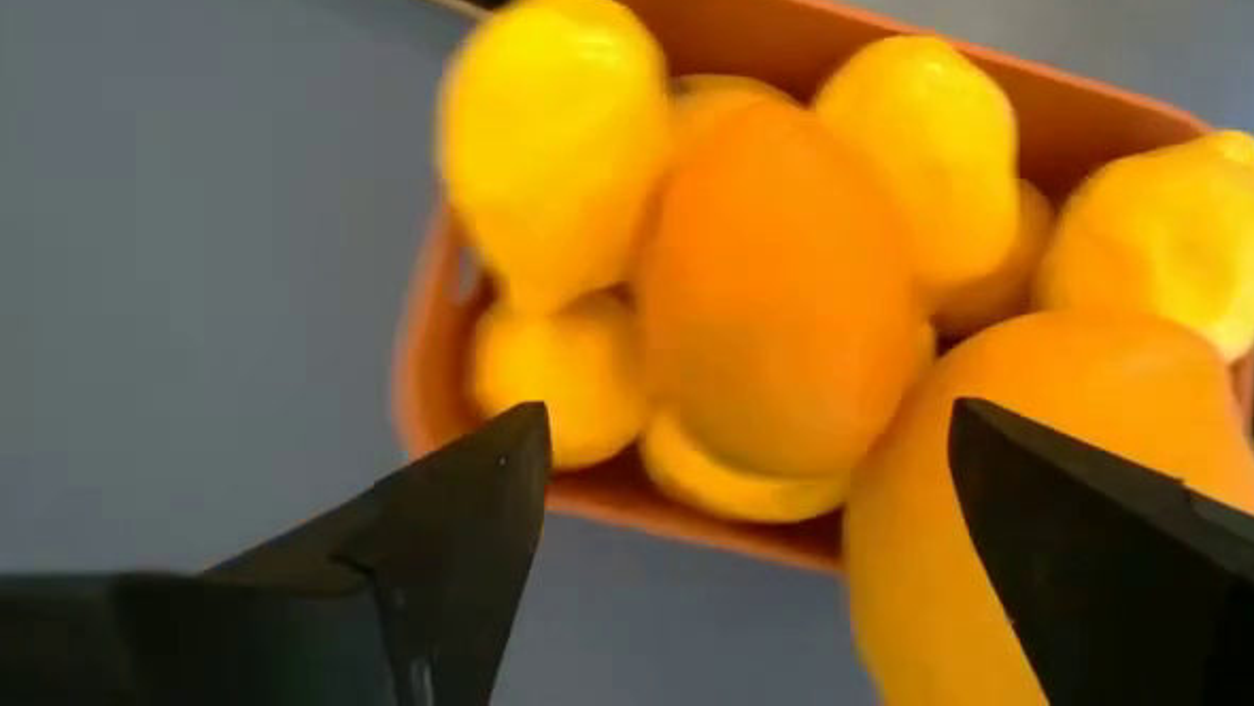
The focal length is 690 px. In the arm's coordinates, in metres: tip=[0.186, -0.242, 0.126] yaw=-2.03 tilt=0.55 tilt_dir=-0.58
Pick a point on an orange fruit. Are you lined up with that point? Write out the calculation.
Orange fruit: at (787, 330)
Spot straight below the gripper: (718, 441)
Error right in the image ≈ 0.012 m
Error up in the image ≈ 0.021 m
Image right, in the arm's axes = (cos(yaw), sin(yaw)) = (cos(-2.03), sin(-2.03)) = (-0.443, -0.896)
Image up, in the arm's axes = (-sin(yaw), cos(yaw)) = (0.896, -0.443)
Move = error right · image right + error up · image up = 0.012 · (-0.443, -0.896) + 0.021 · (0.896, -0.443) = (0.014, -0.020) m
Goal = tip + move = (0.186, -0.242) + (0.014, -0.020) = (0.200, -0.262) m
Length of the move = √(0.014² + (-0.020)²) = 0.024 m
Lined up (within 0.02 m)? 0.024 ≥ 0.02, so no
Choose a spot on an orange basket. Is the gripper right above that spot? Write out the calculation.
Orange basket: at (744, 26)
Spot straight below the gripper: (718, 441)
Error right in the image ≈ 0.011 m
Error up in the image ≈ 0.109 m
Image right, in the arm's axes = (cos(yaw), sin(yaw)) = (cos(-2.03), sin(-2.03)) = (-0.443, -0.896)
Image up, in the arm's axes = (-sin(yaw), cos(yaw)) = (0.896, -0.443)
Move = error right · image right + error up · image up = 0.011 · (-0.443, -0.896) + 0.109 · (0.896, -0.443) = (0.093, -0.058) m
Goal = tip + move = (0.186, -0.242) + (0.093, -0.058) = (0.279, -0.300) m
Length of the move = √(0.093² + (-0.058)²) = 0.110 m
Lined up (within 0.02 m)? 0.110 ≥ 0.02, so no
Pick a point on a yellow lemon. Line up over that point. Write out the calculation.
Yellow lemon: at (560, 358)
Spot straight below the gripper: (718, 441)
Error right in the image ≈ -0.035 m
Error up in the image ≈ 0.019 m
Image right, in the arm's axes = (cos(yaw), sin(yaw)) = (cos(-2.03), sin(-2.03)) = (-0.443, -0.896)
Image up, in the arm's axes = (-sin(yaw), cos(yaw)) = (0.896, -0.443)
Move = error right · image right + error up · image up = -0.035 · (-0.443, -0.896) + 0.019 · (0.896, -0.443) = (0.033, 0.023) m
Goal = tip + move = (0.186, -0.242) + (0.033, 0.023) = (0.219, -0.219) m
Length of the move = √(0.033² + 0.023²) = 0.040 m
Lined up to begin with (within 0.02 m)? 0.040 ≥ 0.02, so no
